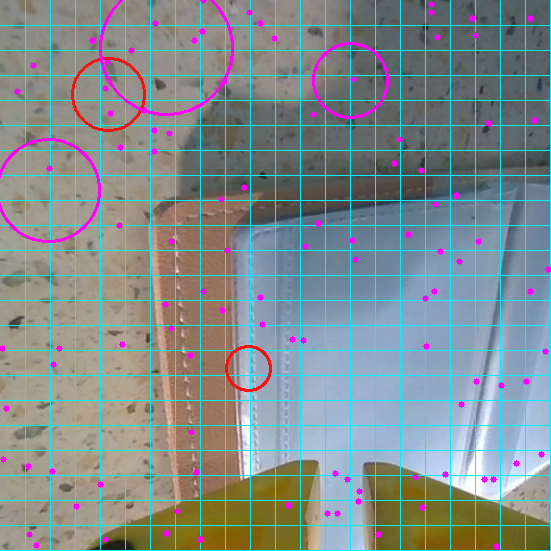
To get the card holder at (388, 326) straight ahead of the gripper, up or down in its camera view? To be aimed dead at the card holder at (388, 326), I should move in my camera view up.
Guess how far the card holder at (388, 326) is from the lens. Measured from the camera, the card holder at (388, 326) is 10.9 centimeters away.
